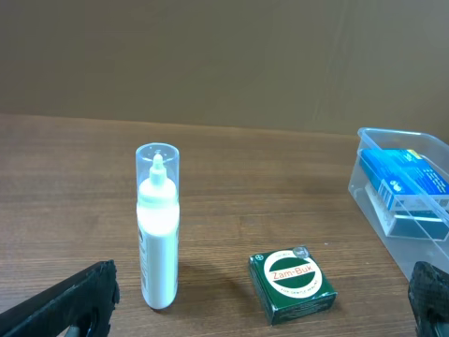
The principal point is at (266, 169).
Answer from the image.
Question: What are the components, in inches, of the vector that starts at the fingertips and ends at the white calamine lotion bottle? Use camera axes x right, y down, z forward.
Answer: (-2.8, -1.7, 4.3)

